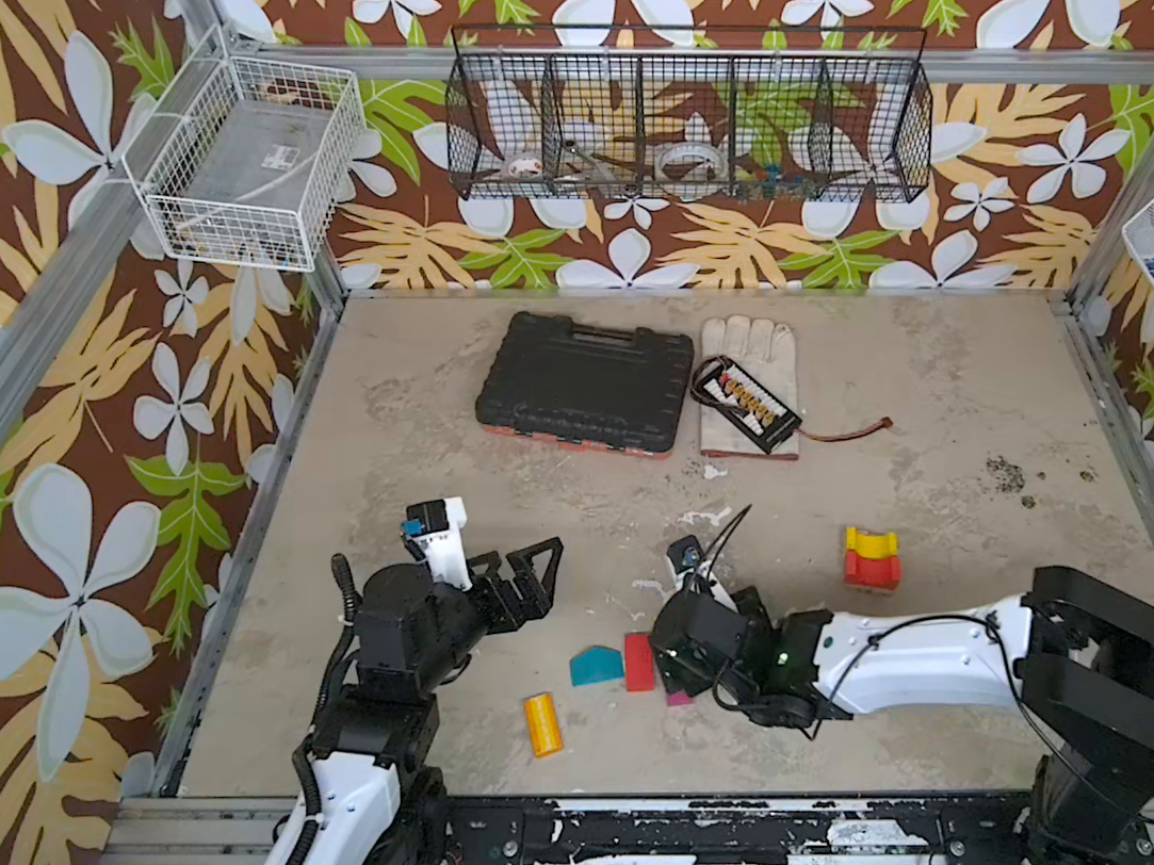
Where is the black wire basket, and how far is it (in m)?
(551, 111), 0.978 m
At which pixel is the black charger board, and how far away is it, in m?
(749, 406), 1.056 m
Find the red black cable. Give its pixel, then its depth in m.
(889, 421), 1.074 m
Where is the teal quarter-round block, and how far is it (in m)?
(587, 667), 0.864 m
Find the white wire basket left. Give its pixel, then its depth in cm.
(250, 164), 87.3 cm
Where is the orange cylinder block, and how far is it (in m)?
(540, 713), 0.830 m
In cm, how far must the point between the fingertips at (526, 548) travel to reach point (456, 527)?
10.6
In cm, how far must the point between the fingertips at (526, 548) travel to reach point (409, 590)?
19.7
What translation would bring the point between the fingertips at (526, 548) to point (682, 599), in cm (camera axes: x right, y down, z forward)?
16.4, 1.2, -14.8
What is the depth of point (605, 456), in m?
1.024
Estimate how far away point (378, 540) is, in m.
0.964
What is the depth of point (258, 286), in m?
1.057
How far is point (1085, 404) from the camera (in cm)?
111.0
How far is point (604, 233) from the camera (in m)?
1.182
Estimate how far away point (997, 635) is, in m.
0.499
